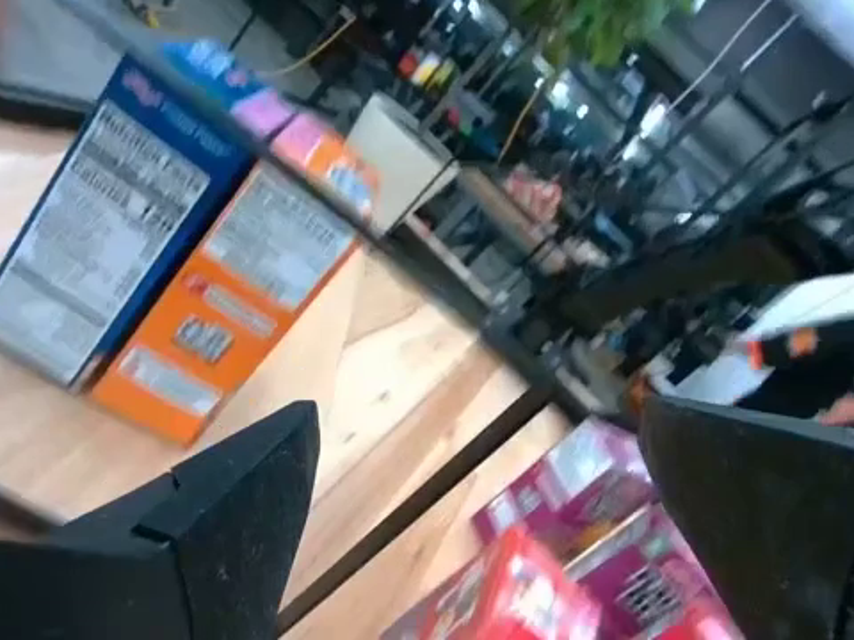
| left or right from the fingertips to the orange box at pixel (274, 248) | left |
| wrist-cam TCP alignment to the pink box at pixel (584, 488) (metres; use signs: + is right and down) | 0.092, 0.173 |
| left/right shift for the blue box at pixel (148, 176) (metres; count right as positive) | -0.090 |
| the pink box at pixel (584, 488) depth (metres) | 0.372 |
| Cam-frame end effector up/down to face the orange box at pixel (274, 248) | up |
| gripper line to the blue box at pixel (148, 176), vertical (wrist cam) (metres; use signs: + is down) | -0.038 |
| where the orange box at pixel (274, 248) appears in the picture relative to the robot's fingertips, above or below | above |
